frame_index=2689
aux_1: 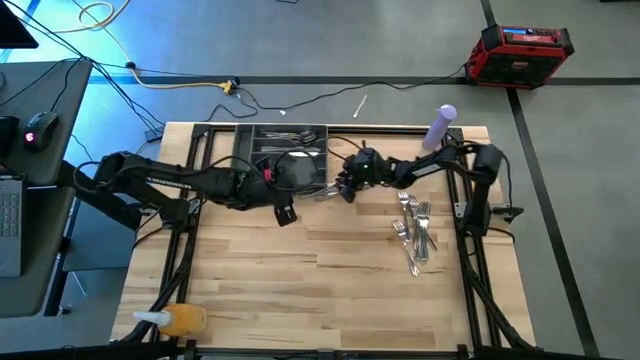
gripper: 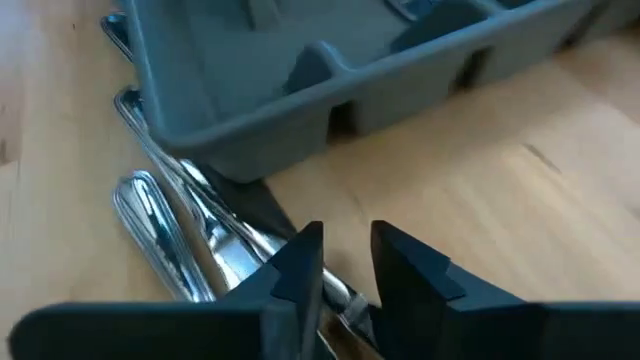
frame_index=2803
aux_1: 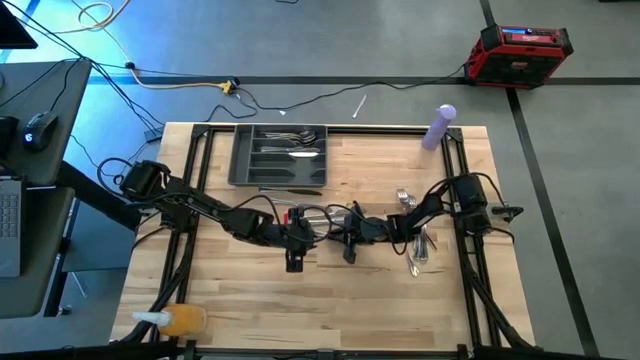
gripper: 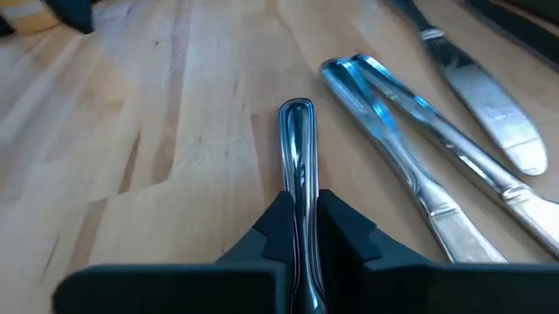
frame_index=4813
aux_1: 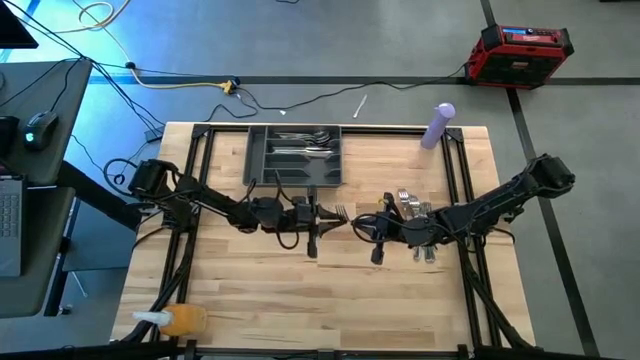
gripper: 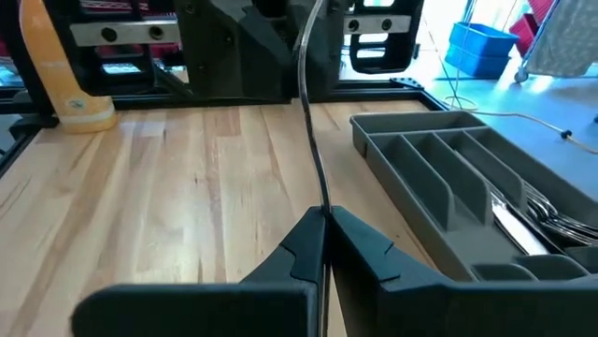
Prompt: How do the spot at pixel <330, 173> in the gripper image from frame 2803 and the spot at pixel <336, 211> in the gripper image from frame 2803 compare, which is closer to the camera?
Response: The spot at pixel <336, 211> in the gripper image from frame 2803.

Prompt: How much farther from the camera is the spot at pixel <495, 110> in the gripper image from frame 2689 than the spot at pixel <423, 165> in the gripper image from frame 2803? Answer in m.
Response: 0.021 metres.

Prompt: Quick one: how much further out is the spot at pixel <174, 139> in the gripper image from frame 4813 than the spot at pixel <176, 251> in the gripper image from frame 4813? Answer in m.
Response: 0.168 metres.

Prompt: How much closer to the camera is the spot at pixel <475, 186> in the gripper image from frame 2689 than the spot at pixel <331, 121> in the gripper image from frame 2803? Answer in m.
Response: 0.023 metres.

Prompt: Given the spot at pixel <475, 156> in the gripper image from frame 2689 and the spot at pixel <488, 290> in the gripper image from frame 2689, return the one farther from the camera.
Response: The spot at pixel <475, 156> in the gripper image from frame 2689.

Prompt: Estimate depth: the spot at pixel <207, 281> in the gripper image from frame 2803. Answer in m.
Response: 0.034 metres.

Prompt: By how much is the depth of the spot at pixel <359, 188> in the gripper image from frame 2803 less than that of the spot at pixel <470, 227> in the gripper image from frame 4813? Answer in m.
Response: 0.259 metres.

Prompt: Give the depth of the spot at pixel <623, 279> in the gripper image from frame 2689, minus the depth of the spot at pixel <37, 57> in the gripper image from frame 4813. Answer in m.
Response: -0.294 metres.

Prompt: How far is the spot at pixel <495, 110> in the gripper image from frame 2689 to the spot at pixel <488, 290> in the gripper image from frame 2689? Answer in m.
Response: 0.111 metres.

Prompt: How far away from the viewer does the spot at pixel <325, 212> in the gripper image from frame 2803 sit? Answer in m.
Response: 0.088 metres.

